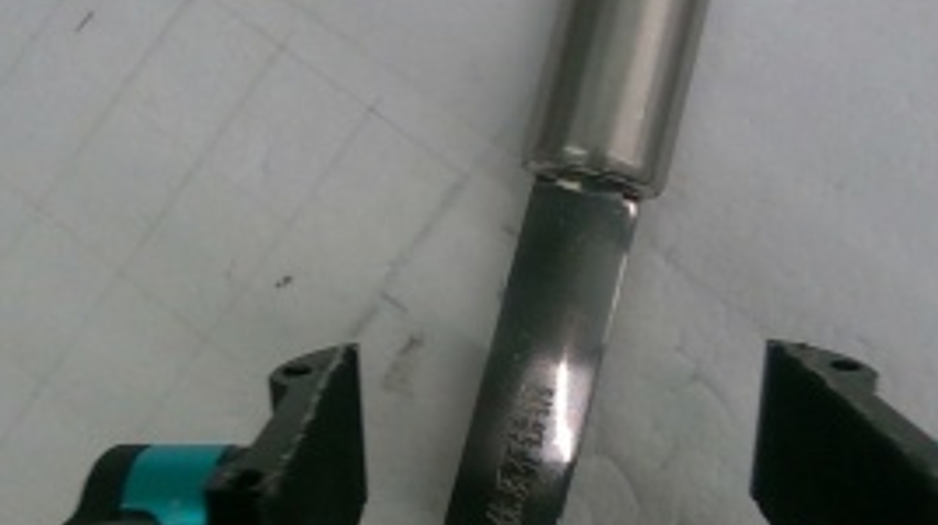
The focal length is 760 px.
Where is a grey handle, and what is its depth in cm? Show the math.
Location: (610, 106)
Endpoints: (553, 46), (686, 78)
Size in pixels = sqrt((686 - 553)**2 + (78 - 46)**2) = 137 px
True size ~ 2.0 cm
Distance = focal length * true size / size in pixels = 760 * 2.0 / 137 = 11.1 cm
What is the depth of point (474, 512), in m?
0.11
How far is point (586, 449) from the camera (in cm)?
12.2
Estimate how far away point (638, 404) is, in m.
0.12
